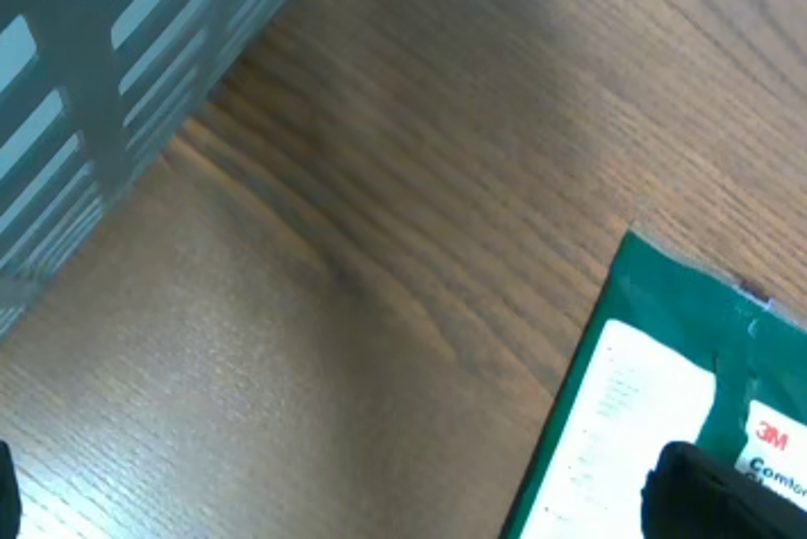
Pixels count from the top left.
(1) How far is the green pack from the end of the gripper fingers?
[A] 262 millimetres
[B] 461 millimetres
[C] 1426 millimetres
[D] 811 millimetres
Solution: [A] 262 millimetres
